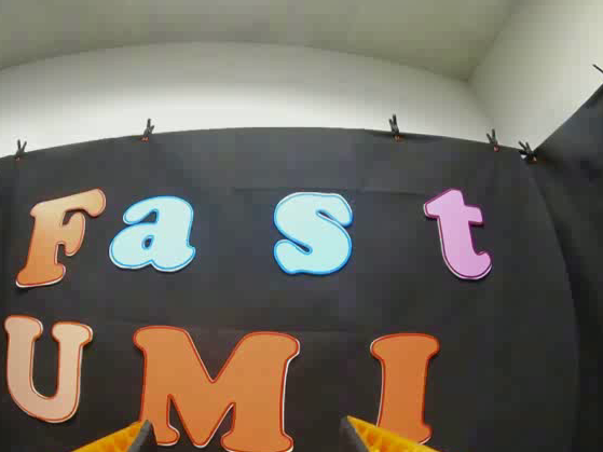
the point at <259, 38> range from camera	2.4 m.
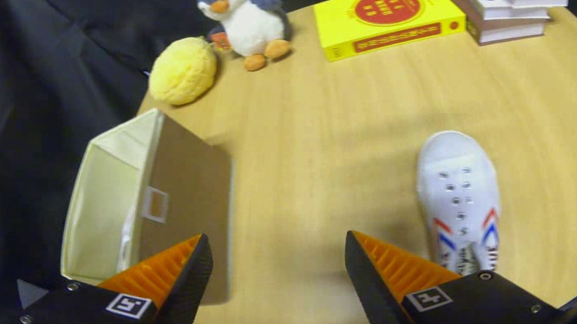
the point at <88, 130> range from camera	0.9 m.
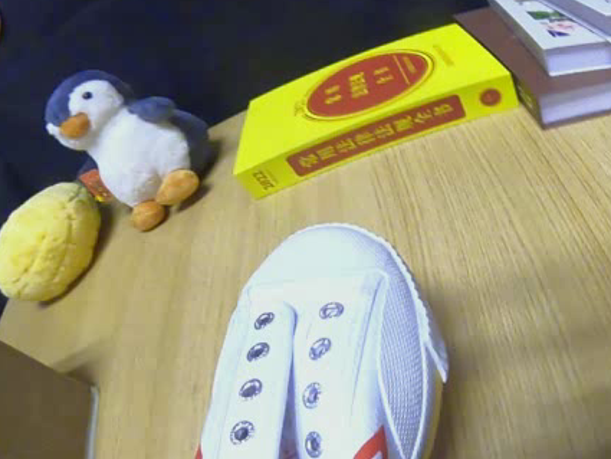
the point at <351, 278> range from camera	0.2 m.
